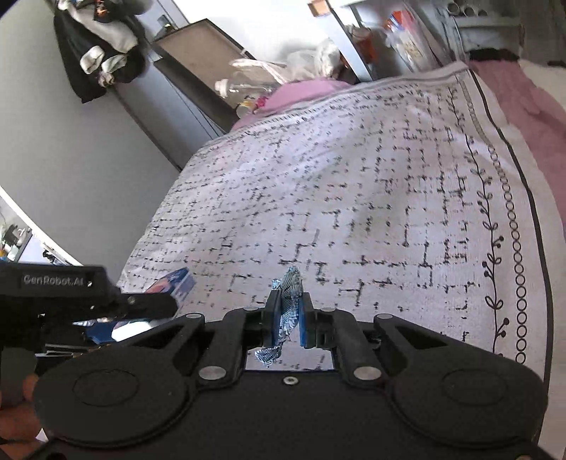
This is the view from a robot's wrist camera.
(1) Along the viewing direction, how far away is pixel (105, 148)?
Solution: 48.7 in
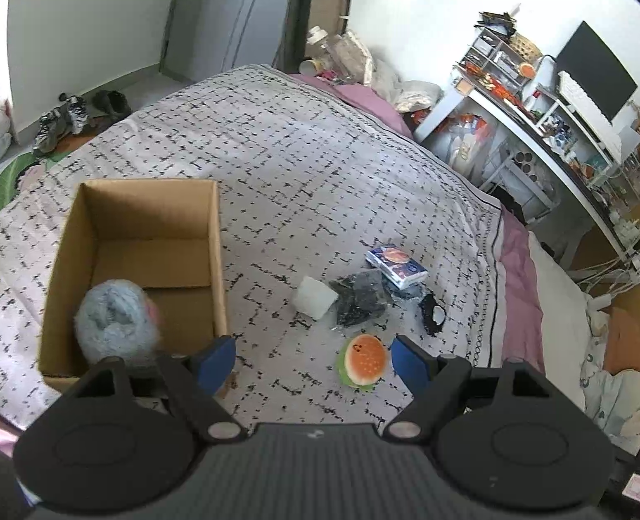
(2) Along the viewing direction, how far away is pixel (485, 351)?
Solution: 16.9 in
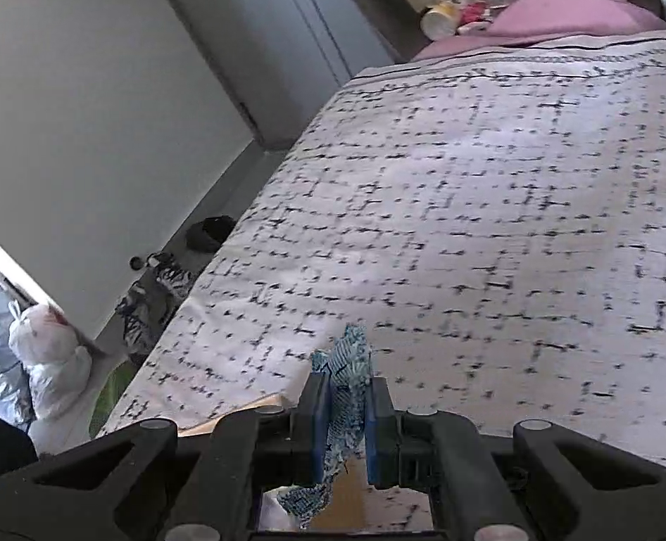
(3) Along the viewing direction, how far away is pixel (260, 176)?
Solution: 69.2 in
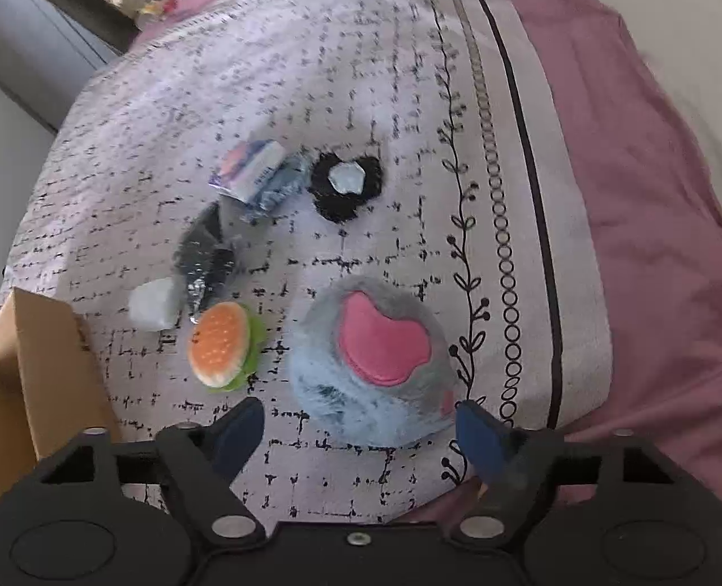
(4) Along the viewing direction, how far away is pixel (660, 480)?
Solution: 2.4 in
